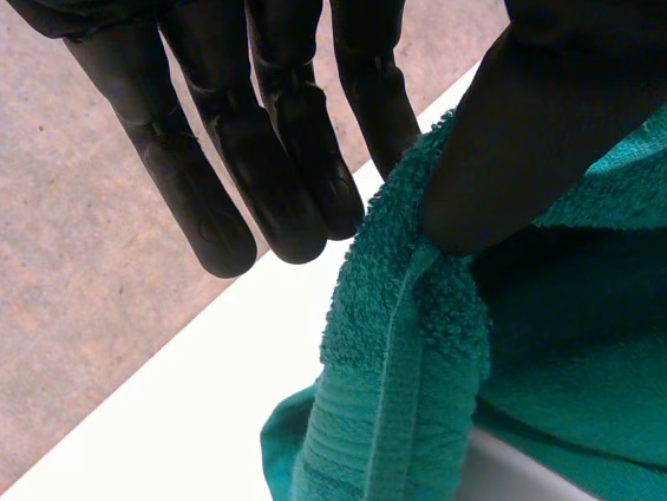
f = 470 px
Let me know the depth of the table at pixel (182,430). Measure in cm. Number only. 42.3
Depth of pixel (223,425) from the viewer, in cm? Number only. 38.4
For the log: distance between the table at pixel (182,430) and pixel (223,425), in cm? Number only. 6.4
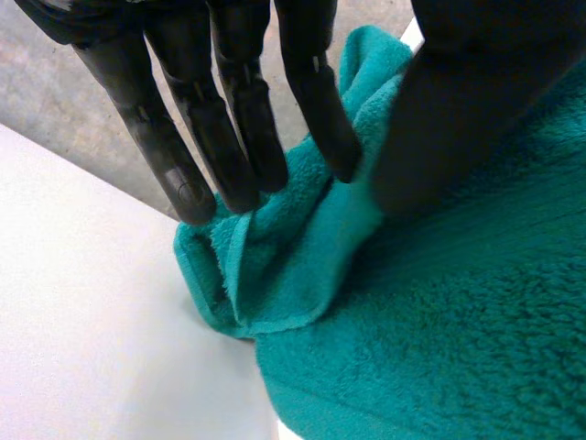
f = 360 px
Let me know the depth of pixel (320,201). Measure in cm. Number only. 21.9
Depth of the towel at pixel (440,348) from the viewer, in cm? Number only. 10.6
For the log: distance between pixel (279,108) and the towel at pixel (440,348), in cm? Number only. 38.7
